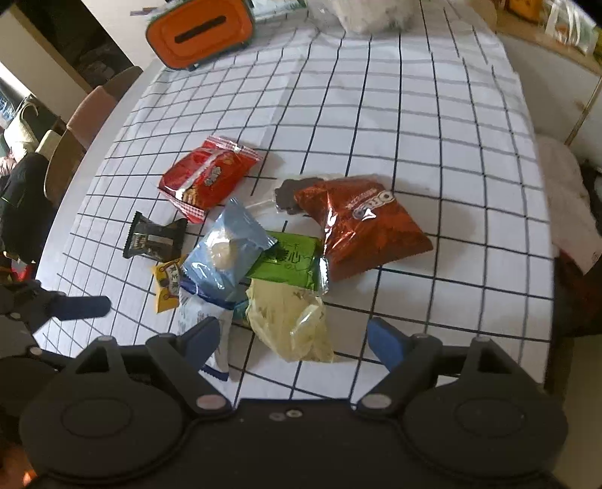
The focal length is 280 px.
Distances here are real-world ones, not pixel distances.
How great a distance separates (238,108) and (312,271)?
0.270 m

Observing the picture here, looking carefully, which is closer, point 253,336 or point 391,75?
point 253,336

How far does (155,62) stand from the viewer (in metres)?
0.536

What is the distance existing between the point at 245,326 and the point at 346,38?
17.91 inches

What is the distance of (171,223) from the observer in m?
0.291

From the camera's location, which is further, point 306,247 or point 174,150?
point 174,150

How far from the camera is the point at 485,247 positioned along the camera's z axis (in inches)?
8.23

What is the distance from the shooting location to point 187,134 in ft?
1.193

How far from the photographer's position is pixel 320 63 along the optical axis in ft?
1.130

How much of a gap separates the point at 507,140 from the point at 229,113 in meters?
0.365

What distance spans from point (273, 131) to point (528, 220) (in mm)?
301

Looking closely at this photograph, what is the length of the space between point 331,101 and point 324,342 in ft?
0.918

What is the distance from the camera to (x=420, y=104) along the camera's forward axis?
0.276m

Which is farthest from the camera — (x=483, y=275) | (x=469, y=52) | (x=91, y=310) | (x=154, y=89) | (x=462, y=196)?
(x=154, y=89)

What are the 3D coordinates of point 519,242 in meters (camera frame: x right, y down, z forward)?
(0.209, -0.012, 0.199)

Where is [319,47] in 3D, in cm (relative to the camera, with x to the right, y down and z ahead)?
(3.8, -33.4, 36.0)

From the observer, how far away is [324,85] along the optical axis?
32.4 centimetres

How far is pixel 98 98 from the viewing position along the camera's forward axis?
544 millimetres

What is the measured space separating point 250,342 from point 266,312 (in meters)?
0.065

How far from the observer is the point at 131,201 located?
351mm

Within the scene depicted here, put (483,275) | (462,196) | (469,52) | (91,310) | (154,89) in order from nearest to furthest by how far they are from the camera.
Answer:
(91,310)
(483,275)
(462,196)
(469,52)
(154,89)

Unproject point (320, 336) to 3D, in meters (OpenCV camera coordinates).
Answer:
(0.019, 0.060, 0.202)
